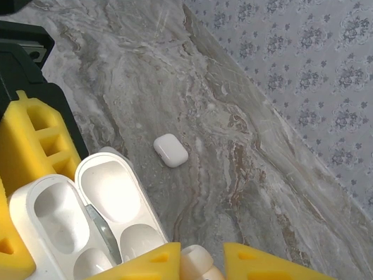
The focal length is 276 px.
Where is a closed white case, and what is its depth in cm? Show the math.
Location: (171, 150)
Edge pixels: (160, 136), (181, 163)
Size in pixels = sqrt((181 - 160)^2 + (163 - 136)^2) = 34 px
Actual size: about 5.9 cm
Distance from the camera = focal length * actual size / size in pixels = 276 * 5.9 / 34 = 47.9 cm
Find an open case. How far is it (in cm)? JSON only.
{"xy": [58, 218], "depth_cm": 10.1}
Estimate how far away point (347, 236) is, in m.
0.533
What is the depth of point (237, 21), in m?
0.692
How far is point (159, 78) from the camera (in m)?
0.570
